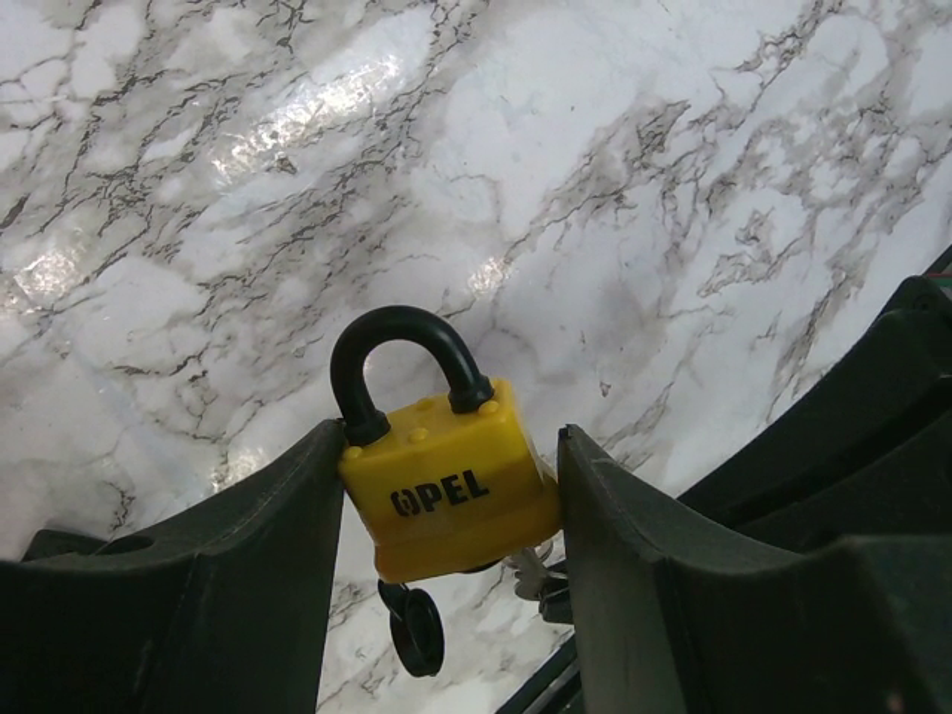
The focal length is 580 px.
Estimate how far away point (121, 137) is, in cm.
19.0
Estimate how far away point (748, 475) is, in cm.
14.8
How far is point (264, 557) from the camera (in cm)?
8.7
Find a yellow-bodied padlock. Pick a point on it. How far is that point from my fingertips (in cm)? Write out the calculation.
Where the fingertips would meet: pixel (455, 437), depth ≈ 14.9 cm
Yellow-bodied padlock: pixel (451, 490), depth ≈ 13.1 cm
Ahead = object depth - fingertip depth = 13.1 - 14.9 = -1.8 cm
Right of the fingertips ≈ 0.0 cm
Down from the fingertips ≈ 1.0 cm
Distance = √(ahead² + right² + down²) = √((-1.8)² + 0.0² + 1.0²) = 2.1 cm
